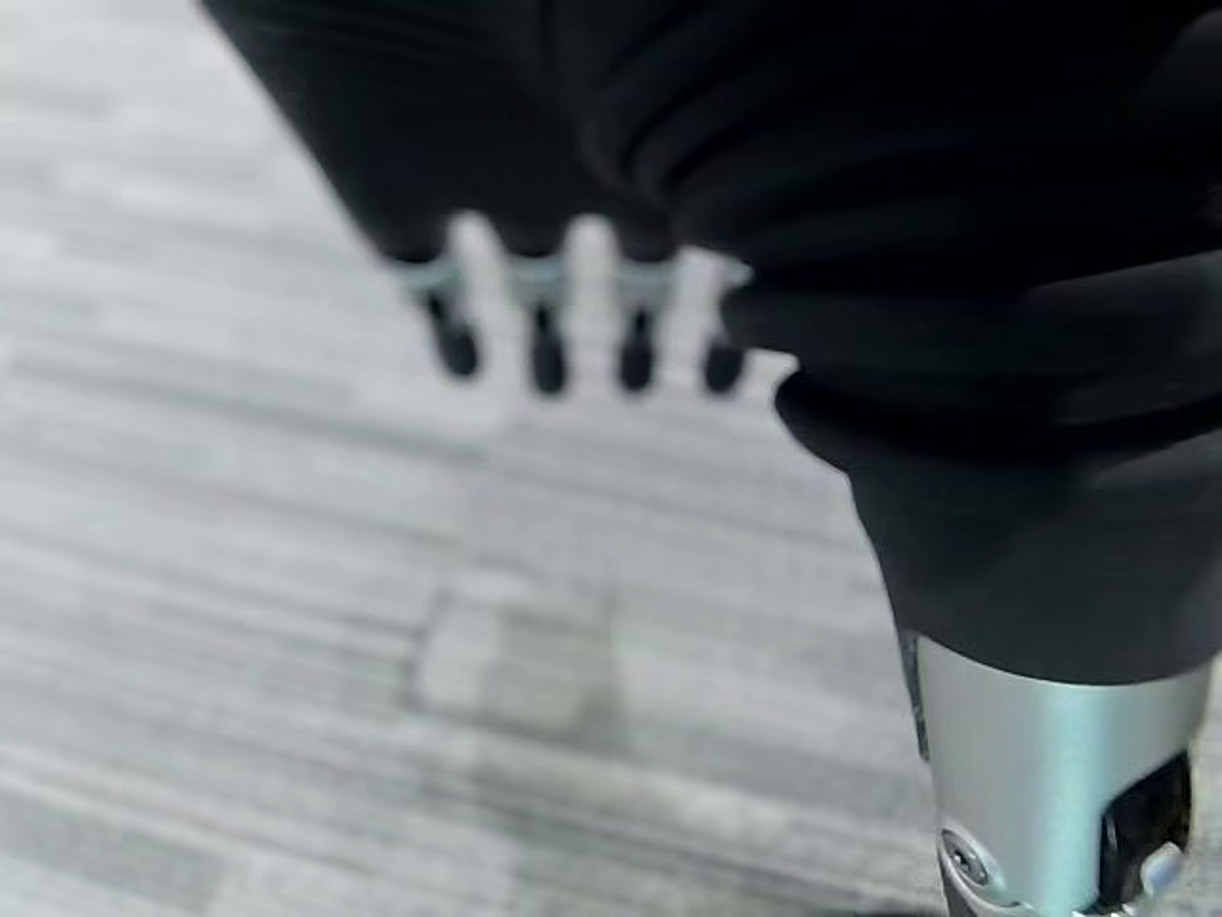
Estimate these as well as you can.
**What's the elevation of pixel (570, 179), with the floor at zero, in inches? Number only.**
13.7

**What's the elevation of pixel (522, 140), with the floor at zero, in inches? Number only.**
14.0

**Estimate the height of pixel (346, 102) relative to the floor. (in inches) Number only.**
14.3

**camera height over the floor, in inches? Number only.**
16.5

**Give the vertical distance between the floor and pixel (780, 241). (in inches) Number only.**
14.4

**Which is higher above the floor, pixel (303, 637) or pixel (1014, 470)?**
pixel (1014, 470)

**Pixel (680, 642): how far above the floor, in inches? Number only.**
0.0

